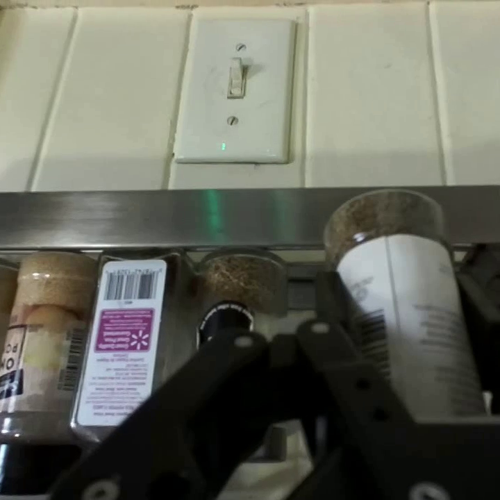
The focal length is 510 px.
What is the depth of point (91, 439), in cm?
20.4
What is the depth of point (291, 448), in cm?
24.4
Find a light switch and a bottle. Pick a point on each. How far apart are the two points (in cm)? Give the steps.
Light switch: pixel (241, 57), depth ≈ 33.6 cm
Bottle: pixel (389, 255), depth ≈ 14.9 cm
Offset across the image ≈ 14.4 cm
Depth offset = 33.6 − 14.9 = 18.7 cm
Distance = √(offset across the image² + depth offset²) = √(14.4² + 18.7²) = 23.6 cm
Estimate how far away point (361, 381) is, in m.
0.098
